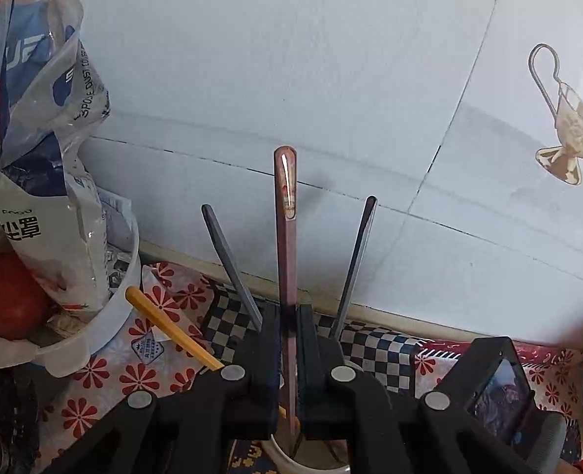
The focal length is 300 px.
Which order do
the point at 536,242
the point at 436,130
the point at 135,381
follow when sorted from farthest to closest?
the point at 135,381 > the point at 536,242 > the point at 436,130

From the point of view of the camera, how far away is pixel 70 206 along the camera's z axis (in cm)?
14.3

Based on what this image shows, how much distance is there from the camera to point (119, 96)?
0.198 metres

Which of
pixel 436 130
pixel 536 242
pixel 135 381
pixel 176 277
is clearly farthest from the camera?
pixel 176 277

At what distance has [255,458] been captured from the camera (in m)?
0.221

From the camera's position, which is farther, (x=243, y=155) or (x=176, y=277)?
(x=176, y=277)

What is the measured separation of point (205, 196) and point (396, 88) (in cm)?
17.5

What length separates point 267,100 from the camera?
183 mm

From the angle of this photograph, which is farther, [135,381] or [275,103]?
[135,381]

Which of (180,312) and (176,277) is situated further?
(176,277)

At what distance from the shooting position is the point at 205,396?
6.8 cm

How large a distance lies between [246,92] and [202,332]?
23.8cm

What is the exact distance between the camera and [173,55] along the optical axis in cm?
16.9

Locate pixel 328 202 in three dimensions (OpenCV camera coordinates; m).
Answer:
(0.028, -0.026, 0.230)

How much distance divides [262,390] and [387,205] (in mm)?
177

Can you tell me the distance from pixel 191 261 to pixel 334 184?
182 millimetres

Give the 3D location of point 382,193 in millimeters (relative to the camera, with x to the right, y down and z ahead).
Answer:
(66, -32, 212)

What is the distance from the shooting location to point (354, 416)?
64mm

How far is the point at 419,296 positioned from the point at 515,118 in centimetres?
19.1

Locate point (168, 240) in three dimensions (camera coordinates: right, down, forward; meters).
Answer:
(-0.132, 0.004, 0.306)

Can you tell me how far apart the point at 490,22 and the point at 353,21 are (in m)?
0.081

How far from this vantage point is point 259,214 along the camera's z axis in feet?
0.832

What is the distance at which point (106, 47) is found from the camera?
167 millimetres
